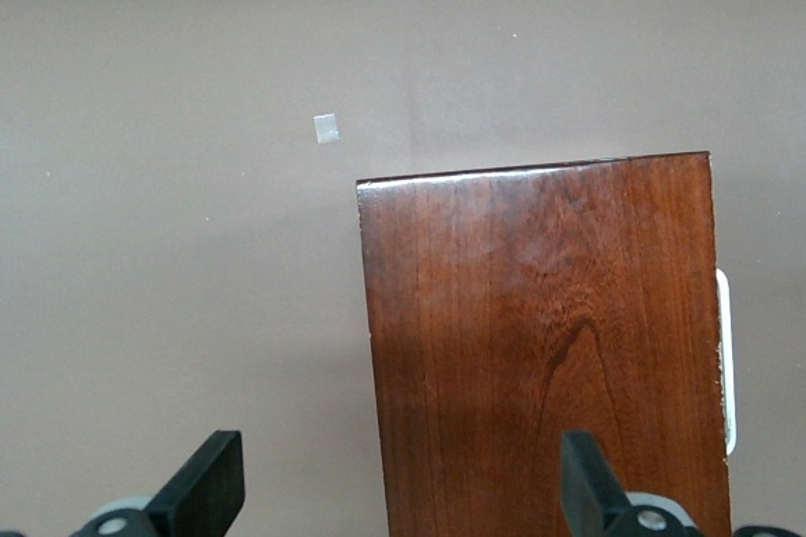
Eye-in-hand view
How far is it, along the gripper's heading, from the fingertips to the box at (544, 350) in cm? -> About 22.7 cm.
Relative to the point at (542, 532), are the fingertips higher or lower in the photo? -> Higher.
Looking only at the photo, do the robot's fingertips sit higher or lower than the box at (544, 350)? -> Lower.
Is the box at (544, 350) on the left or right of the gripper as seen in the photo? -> Right.
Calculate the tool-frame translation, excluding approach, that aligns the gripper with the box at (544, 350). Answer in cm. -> 8.8 cm right and 3.5 cm down.
